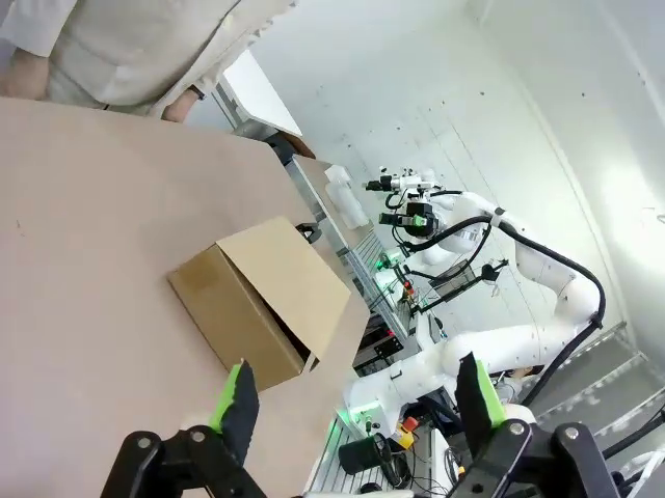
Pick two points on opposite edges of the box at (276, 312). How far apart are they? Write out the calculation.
True size ≈ 17.1 cm
Edge pixels: (225, 239), (307, 357)
Size in pixels = sqrt((307 - 225)^2 + (357 - 239)^2) = 144 px
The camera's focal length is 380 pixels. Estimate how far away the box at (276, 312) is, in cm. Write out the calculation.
Distance = focal length * true size / size in pixels = 380 * 17.1 / 144 = 45.1 cm
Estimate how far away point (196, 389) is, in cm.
37.9
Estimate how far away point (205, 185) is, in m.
0.627
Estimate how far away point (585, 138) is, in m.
2.371
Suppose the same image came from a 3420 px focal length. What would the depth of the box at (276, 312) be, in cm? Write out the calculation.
Distance = focal length * true size / size in pixels = 3420 * 17.1 / 144 = 406.1 cm
